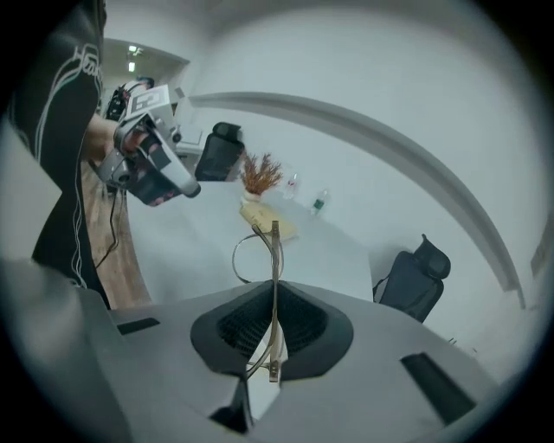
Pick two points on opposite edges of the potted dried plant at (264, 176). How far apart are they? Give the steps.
Real span ≈ 18.8 cm
Edge pixels: (241, 178), (282, 176)
Apparent span = √((282 - 241)² + (178 - 176)²) = 41 px
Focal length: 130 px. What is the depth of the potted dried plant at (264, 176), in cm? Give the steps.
Distance from the camera = focal length × real span / apparent span = 130 × 18.8 / 41 = 59.6 cm
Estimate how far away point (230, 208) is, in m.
0.568
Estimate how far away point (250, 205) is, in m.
0.567
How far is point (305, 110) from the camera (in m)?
0.847
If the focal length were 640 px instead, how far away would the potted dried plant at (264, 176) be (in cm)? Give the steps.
Distance from the camera = focal length × real span / apparent span = 640 × 18.8 / 41 = 293.5 cm
